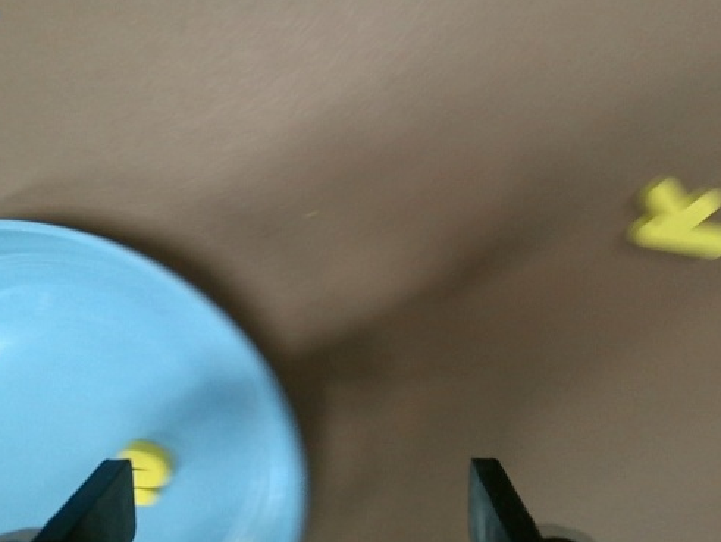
Which has the larger distance to the camera, the spot at <125, 494> or the spot at <630, 461>? spot at <630, 461>
Report the depth value at the spot at <281, 118>. Answer in centimetres. Round it. Digits only. 20
Quick one: the spot at <223, 511> or the spot at <81, 3>, which is farther out from the camera? spot at <223, 511>
Let me know the depth of the spot at <31, 85>. Answer in centimetres. Round it. Digits only. 20
If I'm looking through this camera, how far away is the spot at <31, 409> (centimetres)? Round it. Digits only. 22
